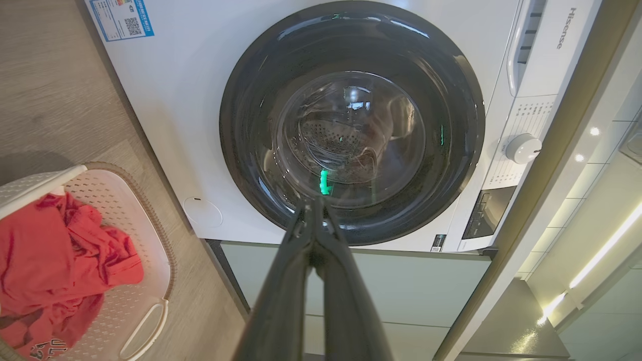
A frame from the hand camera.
Prompt: Width across the white dial, please.
[1] 50 mm [2] 23 mm [3] 227 mm [4] 106 mm
Response: 1

Prompt: I'm wondering how far the laundry basket @ (126, 329) is from the handle @ (163, 304).
[1] 35 mm [2] 64 mm [3] 19 mm [4] 116 mm
Response: 2

